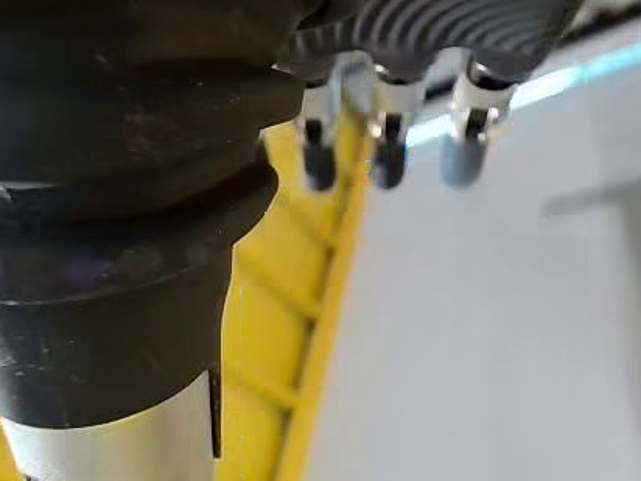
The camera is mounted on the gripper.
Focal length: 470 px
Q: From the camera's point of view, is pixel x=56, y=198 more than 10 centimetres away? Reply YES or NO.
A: NO
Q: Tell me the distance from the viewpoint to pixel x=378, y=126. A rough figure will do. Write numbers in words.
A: nineteen centimetres
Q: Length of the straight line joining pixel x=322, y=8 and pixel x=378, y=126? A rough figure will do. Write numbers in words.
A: eleven centimetres
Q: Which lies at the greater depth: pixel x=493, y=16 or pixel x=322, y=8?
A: pixel x=493, y=16
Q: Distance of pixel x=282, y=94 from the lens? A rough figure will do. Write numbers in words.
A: seven centimetres
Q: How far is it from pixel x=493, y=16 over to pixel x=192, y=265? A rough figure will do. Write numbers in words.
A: eight centimetres
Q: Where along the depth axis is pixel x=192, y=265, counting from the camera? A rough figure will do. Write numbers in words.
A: seven centimetres
